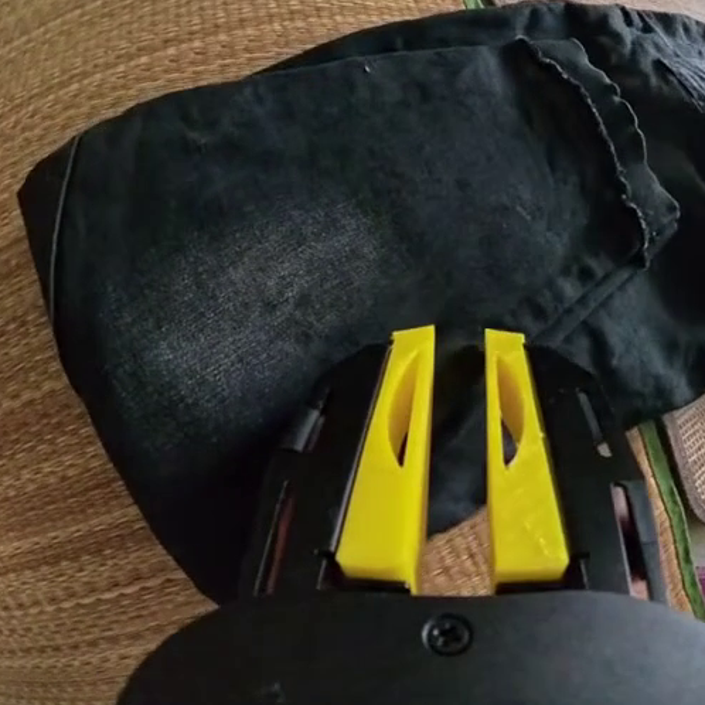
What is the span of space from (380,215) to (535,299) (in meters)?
0.085

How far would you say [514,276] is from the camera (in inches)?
6.94

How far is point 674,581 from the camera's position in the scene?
0.192 meters

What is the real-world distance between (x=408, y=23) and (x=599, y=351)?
0.218 metres

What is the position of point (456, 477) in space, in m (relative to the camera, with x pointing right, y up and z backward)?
(0.044, -0.055, -0.166)

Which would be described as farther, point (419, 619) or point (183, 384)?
point (183, 384)

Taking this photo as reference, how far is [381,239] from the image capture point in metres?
0.166

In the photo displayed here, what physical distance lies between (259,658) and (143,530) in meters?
0.144

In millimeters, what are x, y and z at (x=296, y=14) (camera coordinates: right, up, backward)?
(-47, 196, -189)

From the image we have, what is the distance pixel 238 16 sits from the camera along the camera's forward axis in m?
0.185

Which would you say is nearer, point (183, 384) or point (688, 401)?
point (183, 384)

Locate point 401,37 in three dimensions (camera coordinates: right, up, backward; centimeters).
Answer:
(1.7, 17.3, -17.9)

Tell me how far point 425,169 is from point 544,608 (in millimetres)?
169

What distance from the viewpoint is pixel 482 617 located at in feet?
0.159

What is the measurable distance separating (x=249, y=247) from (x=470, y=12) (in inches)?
7.81

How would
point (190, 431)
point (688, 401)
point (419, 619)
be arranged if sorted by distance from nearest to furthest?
point (419, 619) < point (190, 431) < point (688, 401)

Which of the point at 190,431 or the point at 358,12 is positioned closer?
the point at 190,431

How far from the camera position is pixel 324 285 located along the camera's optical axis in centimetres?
16.1

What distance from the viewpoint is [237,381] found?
0.151 metres

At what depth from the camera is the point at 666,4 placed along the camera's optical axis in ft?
0.841

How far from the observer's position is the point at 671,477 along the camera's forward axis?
19.9 centimetres

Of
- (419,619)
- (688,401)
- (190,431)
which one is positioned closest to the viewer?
(419,619)

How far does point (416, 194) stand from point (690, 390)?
0.211m
